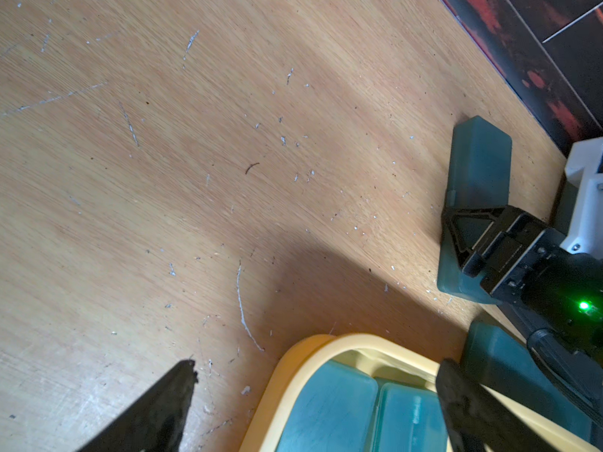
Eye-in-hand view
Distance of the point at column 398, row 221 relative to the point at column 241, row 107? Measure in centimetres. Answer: around 18.7 cm
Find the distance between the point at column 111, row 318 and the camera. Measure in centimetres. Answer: around 17.3 cm
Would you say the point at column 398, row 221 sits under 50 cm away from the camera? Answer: yes
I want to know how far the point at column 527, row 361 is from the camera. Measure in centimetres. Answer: around 26.6 cm
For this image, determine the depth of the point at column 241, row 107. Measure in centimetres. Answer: around 22.5 cm
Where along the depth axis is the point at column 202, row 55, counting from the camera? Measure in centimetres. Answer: around 21.9 cm
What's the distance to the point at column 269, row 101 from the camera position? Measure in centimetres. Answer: around 23.5 cm
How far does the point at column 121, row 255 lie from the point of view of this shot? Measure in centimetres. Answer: around 17.9 cm
